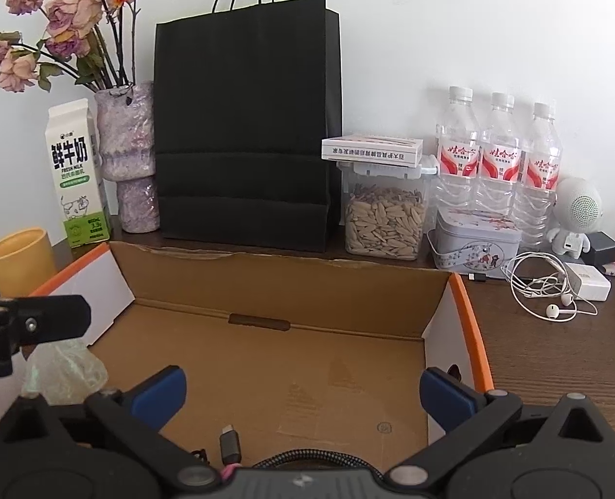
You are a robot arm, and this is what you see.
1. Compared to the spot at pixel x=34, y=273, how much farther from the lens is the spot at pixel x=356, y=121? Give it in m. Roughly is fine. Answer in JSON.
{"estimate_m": 0.17}
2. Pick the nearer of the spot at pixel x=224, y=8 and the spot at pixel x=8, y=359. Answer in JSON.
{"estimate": "spot at pixel x=8, y=359"}
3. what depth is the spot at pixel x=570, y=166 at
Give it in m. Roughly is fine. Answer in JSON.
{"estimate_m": 0.44}
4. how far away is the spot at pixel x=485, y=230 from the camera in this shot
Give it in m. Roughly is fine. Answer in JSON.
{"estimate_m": 0.39}
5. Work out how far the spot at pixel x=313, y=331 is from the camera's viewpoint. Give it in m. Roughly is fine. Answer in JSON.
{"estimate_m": 0.31}
